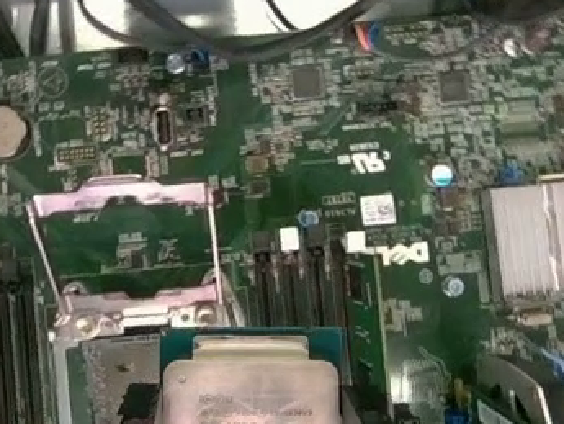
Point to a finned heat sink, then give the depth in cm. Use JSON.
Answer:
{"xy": [548, 236], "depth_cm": 25.7}

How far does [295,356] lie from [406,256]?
11.3 cm

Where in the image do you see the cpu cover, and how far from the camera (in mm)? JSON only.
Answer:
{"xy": [128, 198], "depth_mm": 252}

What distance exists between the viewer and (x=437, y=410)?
0.868ft

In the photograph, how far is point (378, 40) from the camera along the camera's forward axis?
10.27 inches

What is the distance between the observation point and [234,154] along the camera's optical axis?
25.7 centimetres

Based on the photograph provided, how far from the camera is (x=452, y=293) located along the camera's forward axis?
10.34 inches

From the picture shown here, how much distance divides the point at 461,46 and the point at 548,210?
0.072 meters

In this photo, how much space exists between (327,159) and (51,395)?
0.142 m

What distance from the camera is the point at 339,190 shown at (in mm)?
260

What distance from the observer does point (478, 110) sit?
26.5 centimetres

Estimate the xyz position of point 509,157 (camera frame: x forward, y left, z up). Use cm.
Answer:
(26.6, -9.0, 2.2)

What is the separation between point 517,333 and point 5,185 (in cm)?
21.0

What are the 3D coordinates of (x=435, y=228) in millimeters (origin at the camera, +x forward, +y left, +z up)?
(264, -60, -6)

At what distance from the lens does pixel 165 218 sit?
0.255m

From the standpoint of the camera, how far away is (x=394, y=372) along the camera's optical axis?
263 mm
